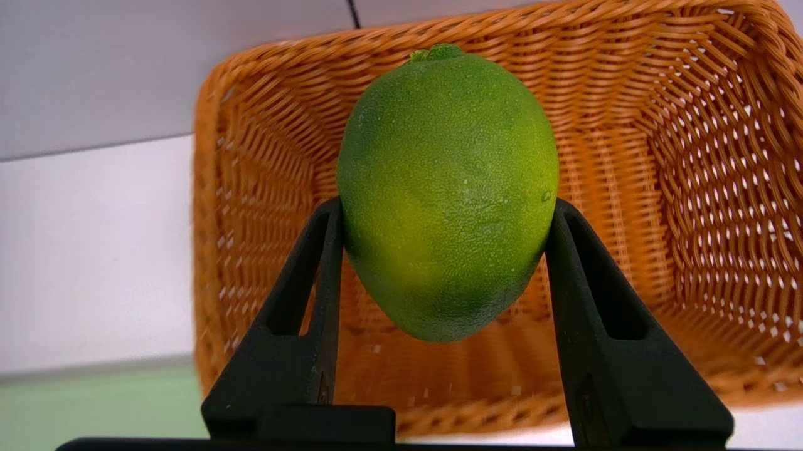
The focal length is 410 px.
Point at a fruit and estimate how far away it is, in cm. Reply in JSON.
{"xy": [447, 163], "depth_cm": 9.8}
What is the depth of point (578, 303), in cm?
9.2
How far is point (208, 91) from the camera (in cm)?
20.2
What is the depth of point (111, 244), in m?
0.29
